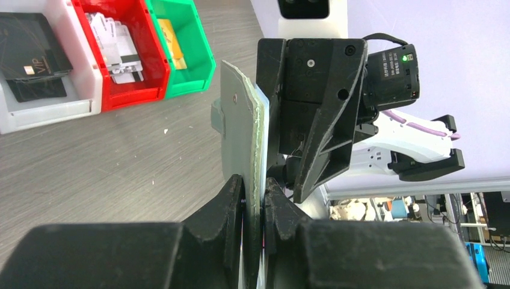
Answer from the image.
The way the black card @ (34, 58) must go, vertically in the frame, to land at the white bin @ (29, 114) is down.
The sideways direction that takes the gripper toward the white bin @ (29, 114) is left.
Keeping the gripper fixed, to line up with it the black card @ (34, 58) would have to be pushed in this view to the right.
